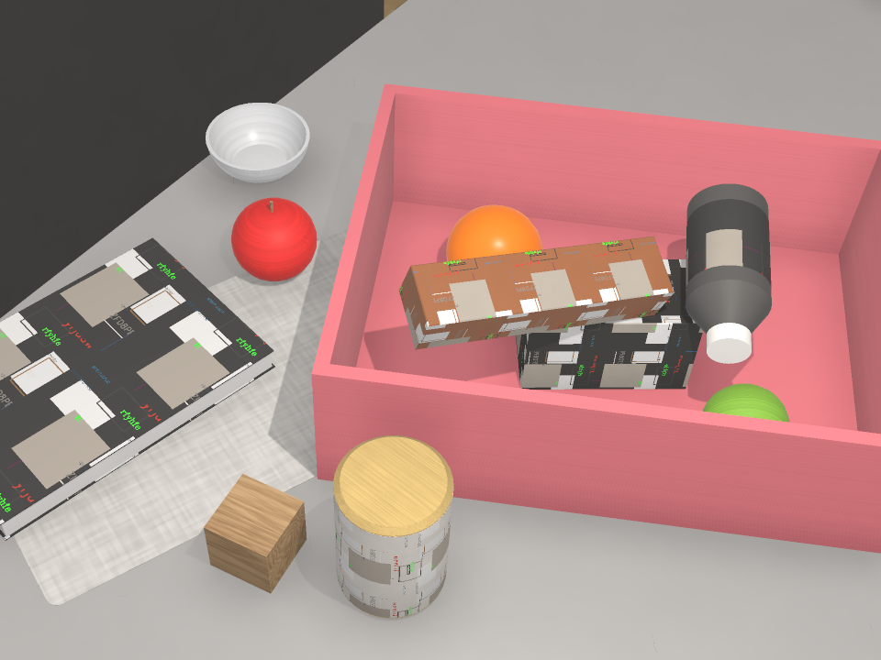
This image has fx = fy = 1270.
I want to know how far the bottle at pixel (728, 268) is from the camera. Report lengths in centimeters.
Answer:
87.1
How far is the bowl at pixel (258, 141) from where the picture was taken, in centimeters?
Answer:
113.1
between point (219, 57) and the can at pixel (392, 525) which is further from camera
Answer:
point (219, 57)
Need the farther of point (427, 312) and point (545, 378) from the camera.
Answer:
point (545, 378)
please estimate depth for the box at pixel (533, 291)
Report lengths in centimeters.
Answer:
85.4
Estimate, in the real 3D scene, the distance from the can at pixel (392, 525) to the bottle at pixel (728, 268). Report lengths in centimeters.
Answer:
29.9
